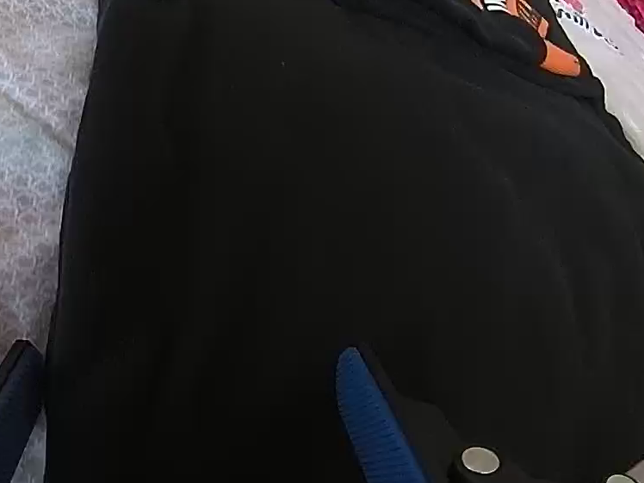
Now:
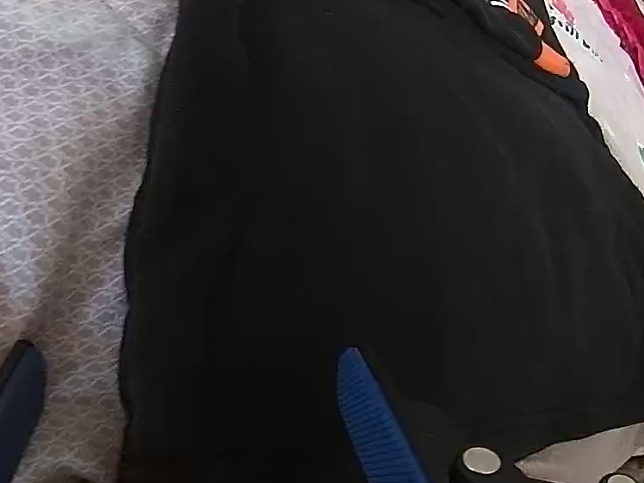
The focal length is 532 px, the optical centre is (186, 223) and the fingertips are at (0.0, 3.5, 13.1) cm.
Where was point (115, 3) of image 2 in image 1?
[25, 99]
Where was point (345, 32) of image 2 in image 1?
[301, 83]
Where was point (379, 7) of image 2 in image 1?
[349, 40]
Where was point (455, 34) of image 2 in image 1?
[444, 52]
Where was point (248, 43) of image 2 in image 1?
[171, 125]
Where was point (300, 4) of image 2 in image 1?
[243, 62]
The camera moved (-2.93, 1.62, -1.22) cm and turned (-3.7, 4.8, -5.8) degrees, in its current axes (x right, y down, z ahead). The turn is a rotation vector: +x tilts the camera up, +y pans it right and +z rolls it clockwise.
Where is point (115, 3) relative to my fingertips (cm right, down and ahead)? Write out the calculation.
Same point in image 1: (25, 99)
Lens distortion: large, but it has little effect on this depth
Corrected for the turn = (25, 99) rotated by (3.7, -4.8, 5.8) degrees = (-13, 39)
Parallax in x = -13 - 115 = -128 px
Pixels from centre = -13 - 186 = -199 px
Depth = (focal length * move right - pixels from centre * move ahead) / parallax = (532 * (-2.93) - (-199) * (-1.22)) / (-128) = (-1558.76 - 242.78) / (-128) = -1801.54 / (-128) = 14.1 cm
Right of the camera ≈ -2.0 cm
Down from the camera ≈ -6.3 cm
Offset = (right, down, depth) - fingertips = (-2.0, -6.3, 14.1) - (0.0, 3.5, 13.1) = (-2.0, -9.8, 1.0) cm
Between the fingers? no
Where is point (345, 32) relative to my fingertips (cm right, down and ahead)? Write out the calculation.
Same point in image 1: (301, 83)
Lens distortion: too large to triangulate
Depth by eye ≈ 17.7 cm
Right of the camera ≈ 5.7 cm
Down from the camera ≈ -6.9 cm
Offset = (right, down, depth) - fingertips = (5.7, -6.9, 17.7) - (0.0, 3.5, 13.1) = (5.7, -10.4, 4.6) cm
Between the fingers? no
